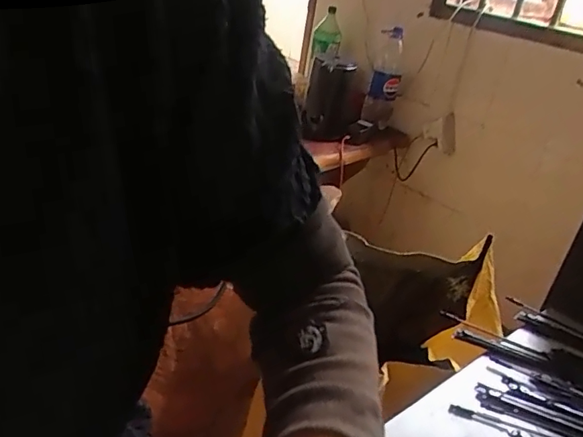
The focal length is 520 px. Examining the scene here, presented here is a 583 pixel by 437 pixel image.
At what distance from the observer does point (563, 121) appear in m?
1.24

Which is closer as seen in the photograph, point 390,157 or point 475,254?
point 475,254

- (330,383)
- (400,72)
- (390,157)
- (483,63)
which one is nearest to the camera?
(330,383)

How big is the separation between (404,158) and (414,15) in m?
0.39

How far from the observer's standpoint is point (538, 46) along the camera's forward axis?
114.6 cm

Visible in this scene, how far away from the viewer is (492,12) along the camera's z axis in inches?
48.95

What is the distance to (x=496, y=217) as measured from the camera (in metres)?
1.55

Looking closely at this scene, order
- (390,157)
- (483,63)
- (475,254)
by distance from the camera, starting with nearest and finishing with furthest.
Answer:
(475,254), (483,63), (390,157)

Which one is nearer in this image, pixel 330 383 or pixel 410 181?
pixel 330 383

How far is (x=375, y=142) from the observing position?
1.56 metres

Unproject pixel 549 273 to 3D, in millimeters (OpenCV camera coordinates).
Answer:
(686, 146, 1406)

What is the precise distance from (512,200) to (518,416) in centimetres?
124.6

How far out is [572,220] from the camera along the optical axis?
1.43 meters

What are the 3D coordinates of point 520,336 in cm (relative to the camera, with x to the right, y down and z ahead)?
(20.3, 10.5, 46.8)

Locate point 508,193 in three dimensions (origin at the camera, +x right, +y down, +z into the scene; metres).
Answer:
(0.620, -0.072, 1.504)

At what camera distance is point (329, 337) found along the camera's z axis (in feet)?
0.89

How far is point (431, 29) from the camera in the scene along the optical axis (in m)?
1.38

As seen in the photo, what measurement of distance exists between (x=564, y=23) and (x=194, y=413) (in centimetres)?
115.7

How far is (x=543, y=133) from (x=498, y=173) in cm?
20.9

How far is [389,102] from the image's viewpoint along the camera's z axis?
1.52 metres

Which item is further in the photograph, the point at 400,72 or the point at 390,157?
the point at 390,157

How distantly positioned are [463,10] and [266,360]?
1.26 meters

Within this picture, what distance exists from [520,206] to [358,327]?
1381mm
